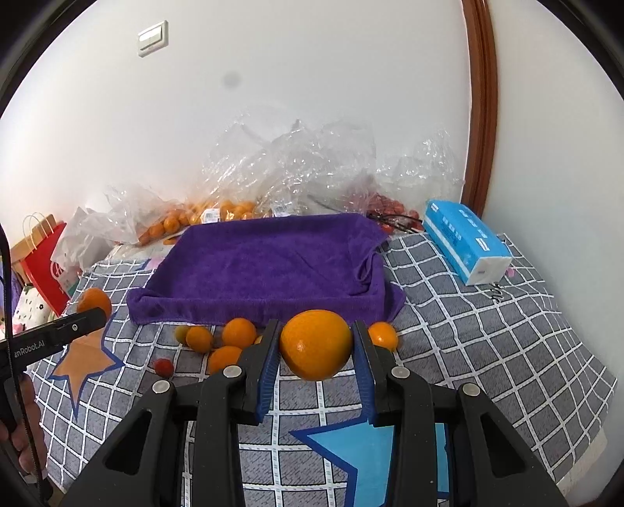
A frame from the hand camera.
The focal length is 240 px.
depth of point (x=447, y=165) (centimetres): 41.2
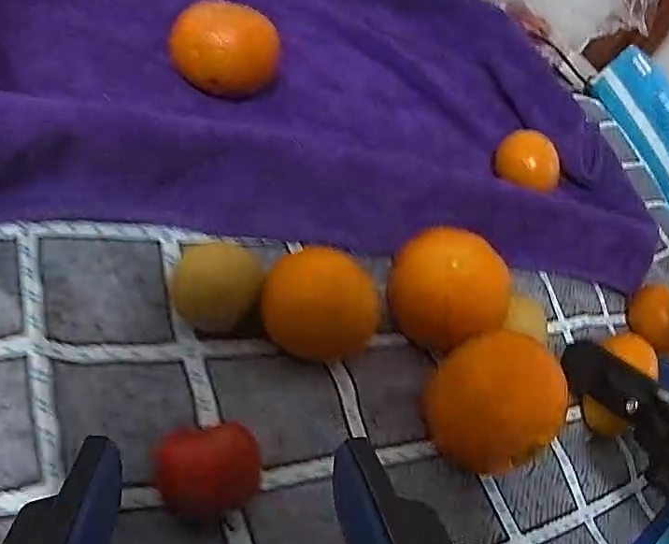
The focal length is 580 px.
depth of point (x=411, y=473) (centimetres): 15.5
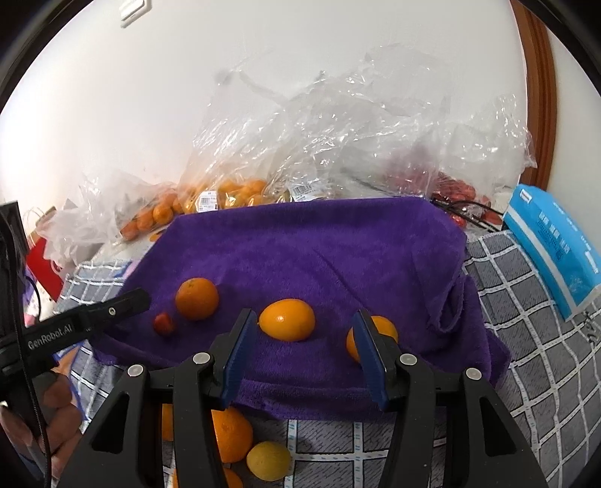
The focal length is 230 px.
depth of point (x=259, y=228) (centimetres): 27.8
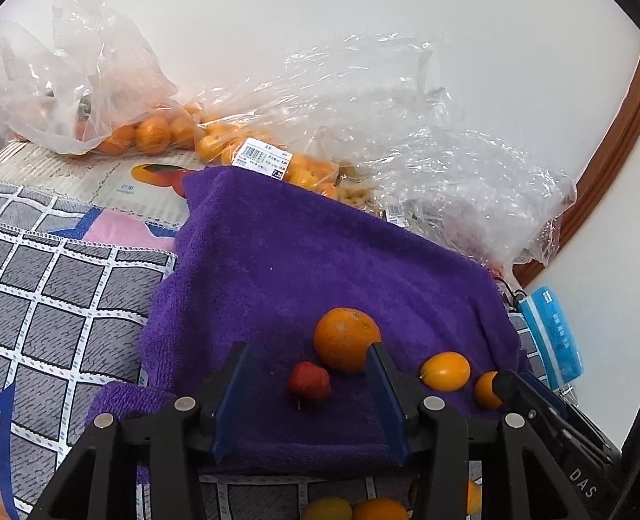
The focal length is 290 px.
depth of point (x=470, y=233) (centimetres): 31.9
